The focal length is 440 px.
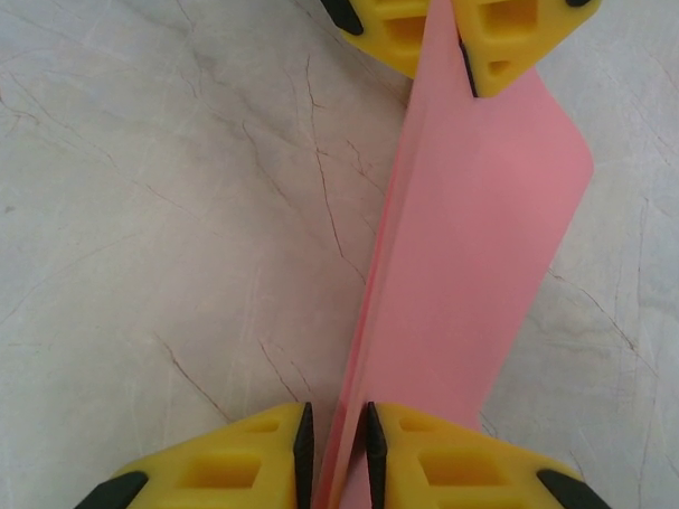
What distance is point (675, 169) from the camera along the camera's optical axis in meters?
0.18

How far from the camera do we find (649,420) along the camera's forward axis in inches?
5.61

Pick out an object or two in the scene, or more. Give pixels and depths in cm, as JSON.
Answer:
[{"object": "paper", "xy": [473, 247], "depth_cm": 13.0}]

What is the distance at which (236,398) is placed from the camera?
0.334ft

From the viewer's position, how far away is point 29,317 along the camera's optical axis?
91 millimetres

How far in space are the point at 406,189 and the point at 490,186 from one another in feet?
0.12

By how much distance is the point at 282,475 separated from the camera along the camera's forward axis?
0.205 feet

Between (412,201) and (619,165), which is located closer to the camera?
(412,201)

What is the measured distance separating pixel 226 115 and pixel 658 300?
6.25 inches

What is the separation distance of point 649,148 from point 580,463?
0.410 ft

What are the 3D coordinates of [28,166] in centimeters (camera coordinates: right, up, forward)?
(-7.1, 2.0, 9.8)

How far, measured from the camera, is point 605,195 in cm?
16.0

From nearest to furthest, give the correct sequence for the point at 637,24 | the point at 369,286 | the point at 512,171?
the point at 369,286, the point at 512,171, the point at 637,24

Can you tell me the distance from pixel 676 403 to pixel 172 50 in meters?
0.19

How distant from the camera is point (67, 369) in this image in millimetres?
92

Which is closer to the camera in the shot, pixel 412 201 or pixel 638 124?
pixel 412 201

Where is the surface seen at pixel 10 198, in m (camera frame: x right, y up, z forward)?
(-0.073, 0.012, 0.095)

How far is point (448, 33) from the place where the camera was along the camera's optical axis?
0.09 m
